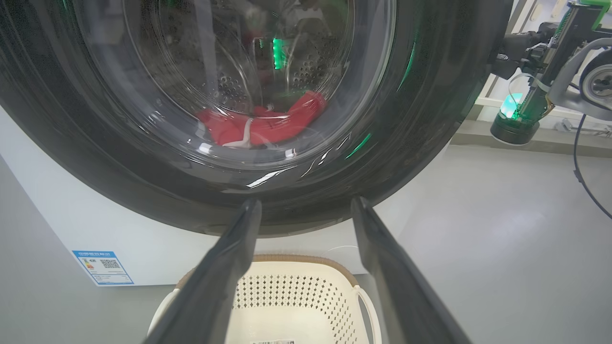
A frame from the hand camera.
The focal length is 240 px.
<question>How much distance lies between the spot at pixel (180, 35) and the spot at pixel (202, 33), point to point, in millimetres?</question>
<answer>Somewhere around 29 mm.</answer>
<question>Distance of the spot at pixel (202, 33) from the lens, in millimetres?</question>
<answer>Looks like 280 mm.</answer>
<question>Say how far the spot at pixel (131, 313) is from the spot at pixel (59, 93). Give it in millimetres.</question>
<answer>Roughly 412 mm.</answer>
<question>Which is closer: the spot at pixel (59, 93), the spot at pixel (523, 245)?</question>
<answer>The spot at pixel (59, 93) is closest.</answer>
<question>What's the camera depth reading for the spot at pixel (262, 331), in millimetres?</question>
<answer>Looks like 414 mm.</answer>
<question>How far is the spot at pixel (79, 47) located from the spot at pixel (262, 331), in millimetres?</question>
<answer>roughly 488 mm</answer>
<question>Need depth of the spot at pixel (79, 47) from the camera. Give it in millimetres.</question>
<answer>The camera is 212 mm from the spot at pixel (79, 47).</answer>
